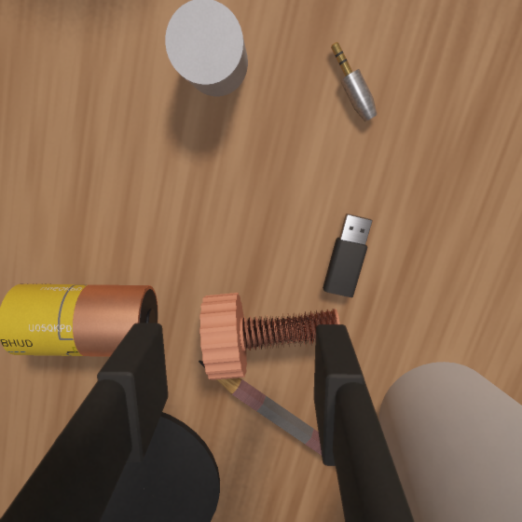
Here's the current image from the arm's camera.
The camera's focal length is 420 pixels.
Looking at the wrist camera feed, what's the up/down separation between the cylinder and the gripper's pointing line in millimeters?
Should be 90 mm up.
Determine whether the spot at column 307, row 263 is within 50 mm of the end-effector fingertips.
No
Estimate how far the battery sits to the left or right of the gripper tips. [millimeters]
It's 76 mm left.
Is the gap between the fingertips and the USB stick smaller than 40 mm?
No
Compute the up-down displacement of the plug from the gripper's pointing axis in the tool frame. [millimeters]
Looks like 78 mm up.
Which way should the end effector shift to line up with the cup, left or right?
Pretty sure it's right.
